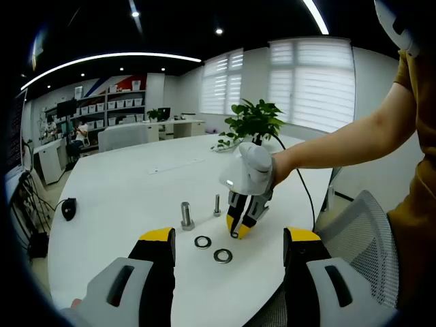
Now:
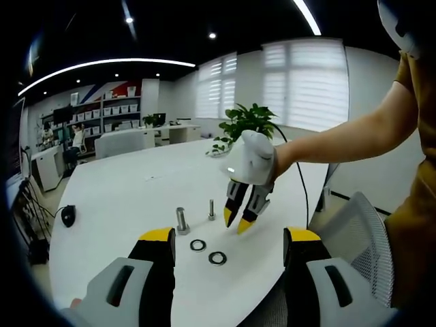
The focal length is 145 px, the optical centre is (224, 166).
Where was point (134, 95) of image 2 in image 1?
[139, 89]
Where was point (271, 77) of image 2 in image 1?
[277, 74]
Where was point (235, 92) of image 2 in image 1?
[241, 89]
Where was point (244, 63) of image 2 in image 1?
[251, 60]
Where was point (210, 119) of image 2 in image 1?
[216, 114]
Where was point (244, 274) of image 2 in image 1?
[250, 272]
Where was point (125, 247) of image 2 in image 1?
[128, 242]
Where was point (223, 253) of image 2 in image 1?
[228, 251]
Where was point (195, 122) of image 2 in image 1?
[199, 118]
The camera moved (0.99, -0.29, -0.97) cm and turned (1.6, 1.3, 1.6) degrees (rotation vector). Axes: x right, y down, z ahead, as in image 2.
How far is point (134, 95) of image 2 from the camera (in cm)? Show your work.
In image 1: (139, 89)
Lens distortion: too large to triangulate
Depth by eye ≈ 351.0 cm
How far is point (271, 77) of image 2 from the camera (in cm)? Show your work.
In image 1: (277, 74)
Lens distortion: too large to triangulate
Depth by eye ≈ 219.3 cm
